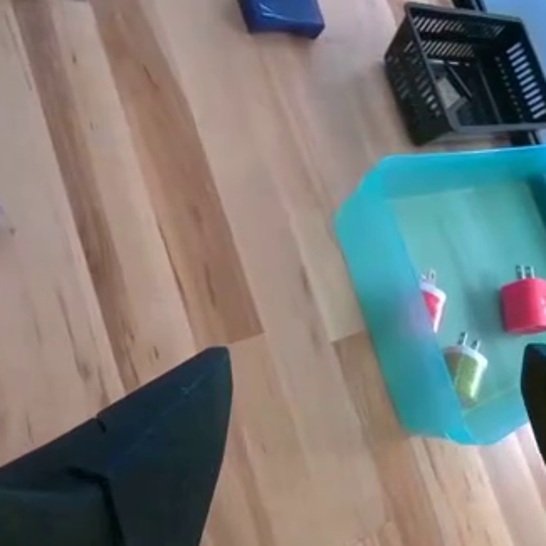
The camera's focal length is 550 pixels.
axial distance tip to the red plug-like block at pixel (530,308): 295 millimeters.
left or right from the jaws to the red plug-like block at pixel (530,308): Right.
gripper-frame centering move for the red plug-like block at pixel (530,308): 140 millimeters to the right; 121 millimeters down.
